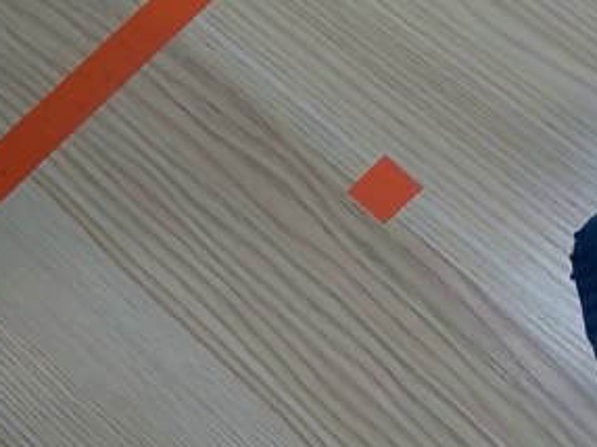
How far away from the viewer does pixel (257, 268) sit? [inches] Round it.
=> 12 in.
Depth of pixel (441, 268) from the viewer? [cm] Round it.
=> 29 cm.
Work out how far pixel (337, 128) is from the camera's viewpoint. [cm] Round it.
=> 31 cm.
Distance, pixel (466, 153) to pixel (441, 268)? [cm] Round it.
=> 4 cm.
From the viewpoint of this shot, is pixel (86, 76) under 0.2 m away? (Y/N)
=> N.
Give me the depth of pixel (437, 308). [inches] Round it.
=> 11 in.
